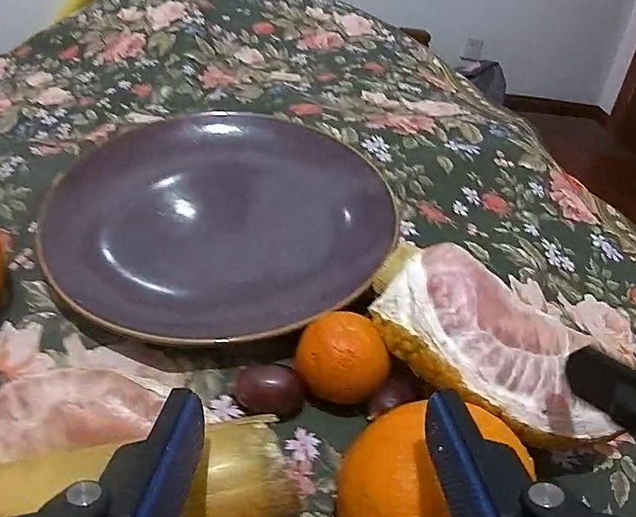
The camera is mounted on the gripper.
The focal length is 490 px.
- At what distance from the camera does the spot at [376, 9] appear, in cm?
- It's roughly 150.6 cm from the lens.
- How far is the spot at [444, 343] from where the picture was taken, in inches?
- 6.6 in.
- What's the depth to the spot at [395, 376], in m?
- 0.186 m.
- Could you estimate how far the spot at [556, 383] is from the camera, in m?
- 0.155 m or so.
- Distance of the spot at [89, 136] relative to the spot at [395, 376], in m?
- 0.272 m or so.
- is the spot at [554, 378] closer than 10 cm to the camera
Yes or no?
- No.
